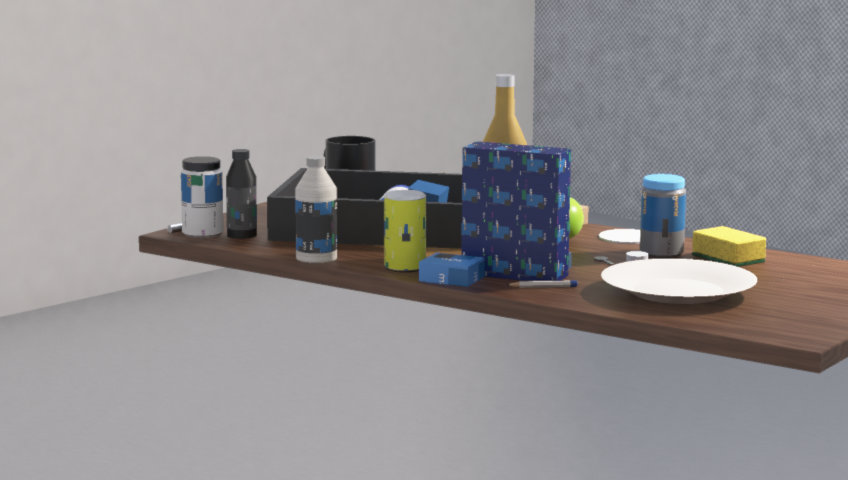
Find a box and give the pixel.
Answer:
(452,269)

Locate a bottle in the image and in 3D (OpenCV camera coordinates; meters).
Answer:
[241,197], at (-0.307, -0.072, 3.454)

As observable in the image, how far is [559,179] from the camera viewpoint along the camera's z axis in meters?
3.142

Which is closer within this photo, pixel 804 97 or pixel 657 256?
pixel 657 256

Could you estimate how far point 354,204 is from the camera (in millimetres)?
3418

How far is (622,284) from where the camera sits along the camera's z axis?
10.285 ft

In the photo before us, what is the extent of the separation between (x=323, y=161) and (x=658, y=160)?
4.126 m

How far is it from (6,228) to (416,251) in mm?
3056

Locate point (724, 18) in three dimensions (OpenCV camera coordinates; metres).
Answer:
(1.026, -0.756, 6.998)

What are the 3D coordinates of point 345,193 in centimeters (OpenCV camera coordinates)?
(-14.1, -8.3, 367.4)

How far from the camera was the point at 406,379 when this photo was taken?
5473 millimetres

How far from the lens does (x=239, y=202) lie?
3456mm

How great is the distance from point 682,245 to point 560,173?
32.0 cm

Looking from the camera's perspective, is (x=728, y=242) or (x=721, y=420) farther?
(x=721, y=420)

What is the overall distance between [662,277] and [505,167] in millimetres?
301

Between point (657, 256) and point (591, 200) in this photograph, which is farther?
point (591, 200)

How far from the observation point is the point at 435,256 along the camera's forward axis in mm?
3213

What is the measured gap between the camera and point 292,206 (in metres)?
3.436

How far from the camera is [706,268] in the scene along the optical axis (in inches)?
126.33
